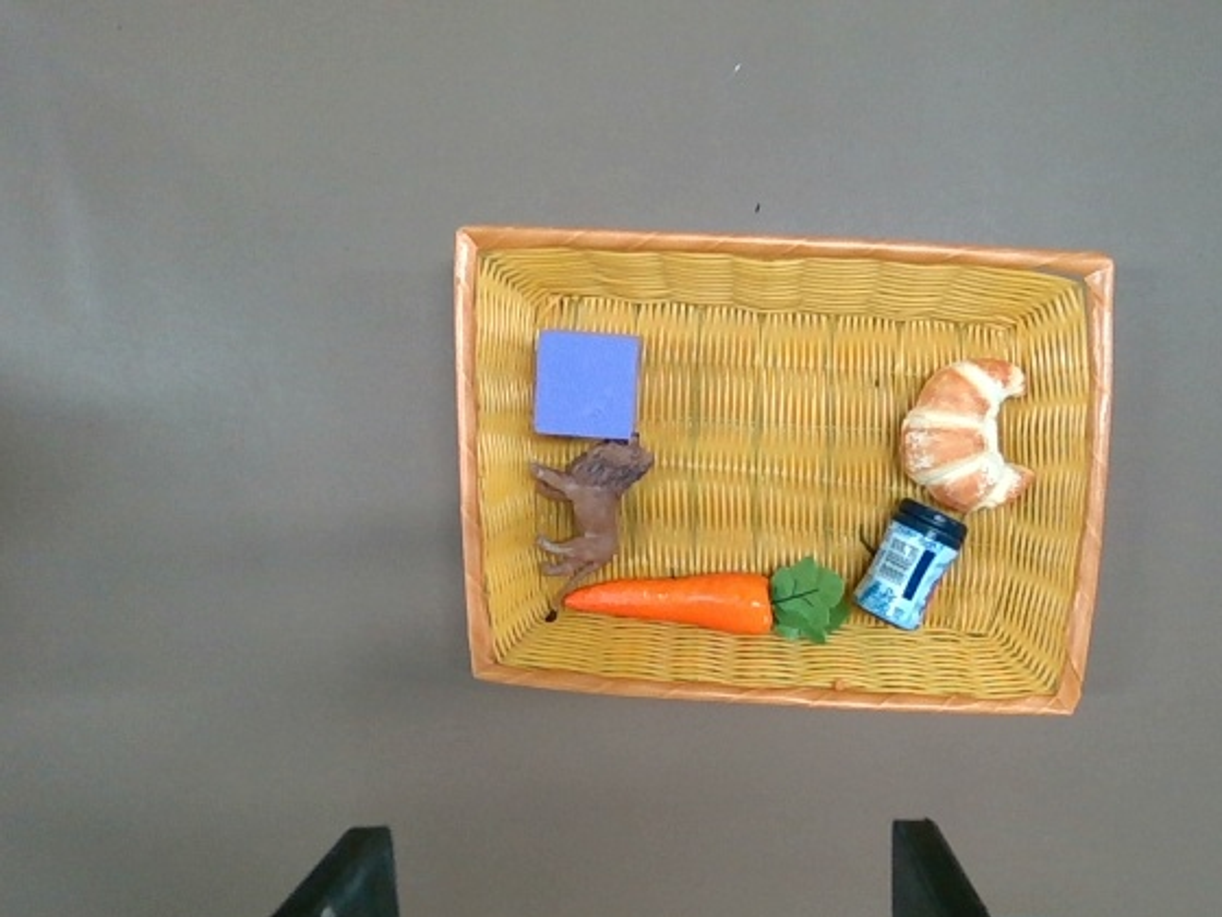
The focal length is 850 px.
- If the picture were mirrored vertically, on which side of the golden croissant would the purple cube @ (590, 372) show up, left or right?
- Left
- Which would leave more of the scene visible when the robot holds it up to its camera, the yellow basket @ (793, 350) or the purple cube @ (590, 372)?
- The purple cube
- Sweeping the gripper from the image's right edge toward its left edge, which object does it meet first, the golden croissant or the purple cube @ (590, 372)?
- The golden croissant
